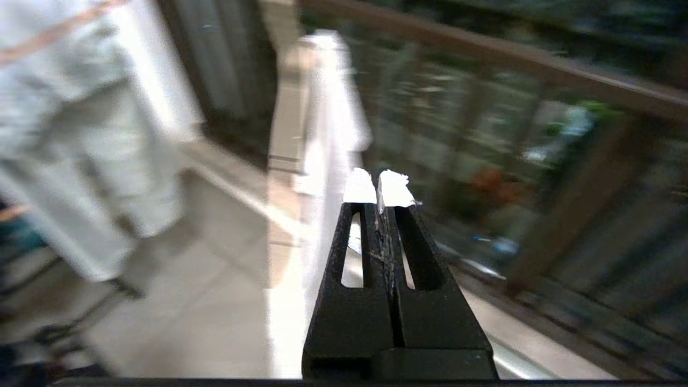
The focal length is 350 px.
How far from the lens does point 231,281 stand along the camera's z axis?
155.5 centimetres

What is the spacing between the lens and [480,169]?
0.843 meters

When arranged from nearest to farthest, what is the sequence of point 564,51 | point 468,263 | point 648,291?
point 564,51 → point 648,291 → point 468,263

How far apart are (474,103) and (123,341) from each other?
160.2cm

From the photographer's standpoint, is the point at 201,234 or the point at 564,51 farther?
the point at 201,234

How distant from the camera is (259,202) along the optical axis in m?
1.694

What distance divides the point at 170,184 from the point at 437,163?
87.5 centimetres

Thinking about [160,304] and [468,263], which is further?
[160,304]

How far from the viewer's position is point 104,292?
5.201 feet

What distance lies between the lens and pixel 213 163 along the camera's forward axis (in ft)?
5.437

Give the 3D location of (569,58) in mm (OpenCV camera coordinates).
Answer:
(376, -227, 568)

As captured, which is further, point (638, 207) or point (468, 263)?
point (468, 263)

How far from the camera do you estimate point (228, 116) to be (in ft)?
4.924

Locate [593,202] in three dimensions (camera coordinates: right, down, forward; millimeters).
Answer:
(506, 15, 694)

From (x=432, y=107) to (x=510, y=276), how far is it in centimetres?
56.6

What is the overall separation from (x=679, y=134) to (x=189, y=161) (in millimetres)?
1854

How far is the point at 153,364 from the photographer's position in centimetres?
136.9

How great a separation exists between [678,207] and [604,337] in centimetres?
50.9

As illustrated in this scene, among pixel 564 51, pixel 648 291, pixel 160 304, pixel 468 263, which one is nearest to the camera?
pixel 564 51

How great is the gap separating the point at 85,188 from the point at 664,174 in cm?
130.2

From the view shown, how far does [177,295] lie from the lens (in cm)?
154.0

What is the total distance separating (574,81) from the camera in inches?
21.61

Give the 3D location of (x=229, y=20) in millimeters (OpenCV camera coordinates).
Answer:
(-350, -535, 1062)
